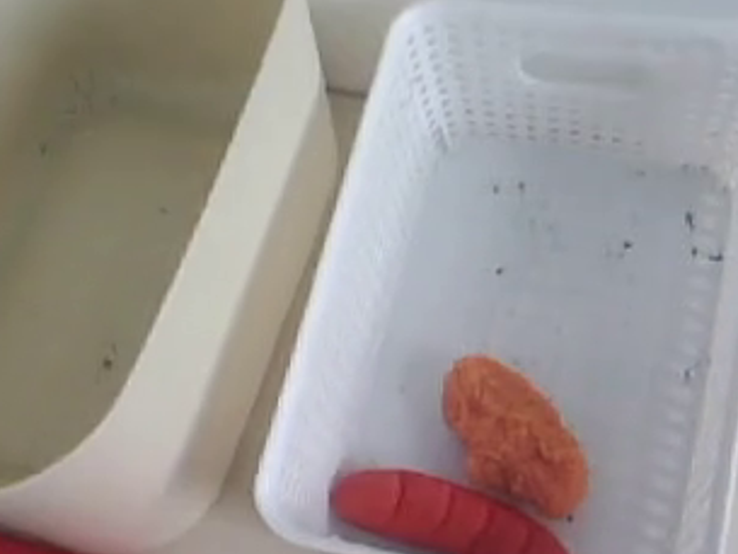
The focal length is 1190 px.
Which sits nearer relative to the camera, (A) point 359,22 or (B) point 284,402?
(B) point 284,402

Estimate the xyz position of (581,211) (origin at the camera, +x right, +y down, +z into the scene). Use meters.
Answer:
(0.088, -0.027, 0.499)

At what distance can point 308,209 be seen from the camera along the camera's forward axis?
1.609ft

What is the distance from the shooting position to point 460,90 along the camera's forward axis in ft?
1.61

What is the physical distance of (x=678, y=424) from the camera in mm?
455

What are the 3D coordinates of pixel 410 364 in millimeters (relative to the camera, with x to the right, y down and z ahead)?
(17, 36, 484)

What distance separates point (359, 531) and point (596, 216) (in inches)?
6.39

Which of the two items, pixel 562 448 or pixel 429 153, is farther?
pixel 429 153

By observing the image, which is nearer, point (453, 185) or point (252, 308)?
point (252, 308)

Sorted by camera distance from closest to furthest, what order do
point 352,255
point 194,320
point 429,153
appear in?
point 194,320 → point 352,255 → point 429,153

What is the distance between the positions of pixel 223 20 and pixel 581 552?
26.3 centimetres

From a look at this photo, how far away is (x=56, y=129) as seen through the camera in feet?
1.85

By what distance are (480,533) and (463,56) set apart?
0.604 feet

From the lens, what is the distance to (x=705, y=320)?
0.47 m

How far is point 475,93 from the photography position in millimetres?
491

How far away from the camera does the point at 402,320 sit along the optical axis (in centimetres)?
49.2

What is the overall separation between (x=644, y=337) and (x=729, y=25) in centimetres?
12.1

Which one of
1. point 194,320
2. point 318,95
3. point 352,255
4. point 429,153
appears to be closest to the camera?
point 194,320

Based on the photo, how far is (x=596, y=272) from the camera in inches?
19.18

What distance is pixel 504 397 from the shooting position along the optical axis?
447mm

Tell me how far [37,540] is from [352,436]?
0.13 metres

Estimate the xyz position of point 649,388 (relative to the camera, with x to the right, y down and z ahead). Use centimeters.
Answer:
(10.9, 4.3, 46.4)

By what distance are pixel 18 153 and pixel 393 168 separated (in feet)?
0.63
